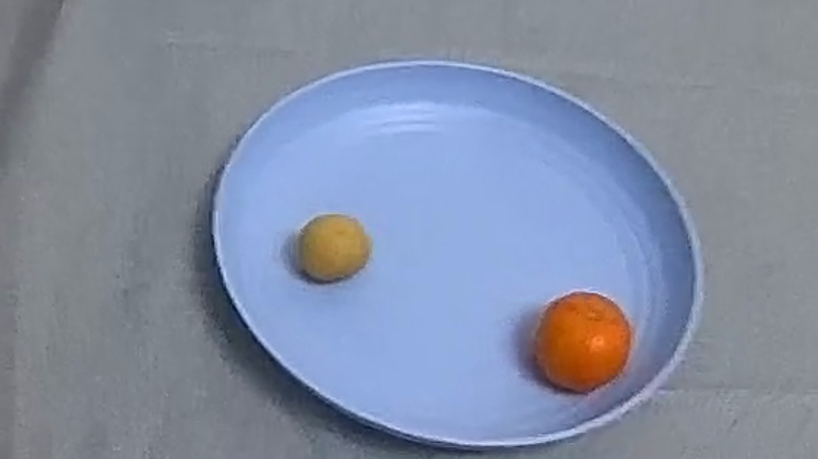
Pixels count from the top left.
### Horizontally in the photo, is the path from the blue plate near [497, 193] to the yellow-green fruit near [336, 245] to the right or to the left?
Left.

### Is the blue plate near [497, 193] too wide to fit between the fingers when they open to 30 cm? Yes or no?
No.

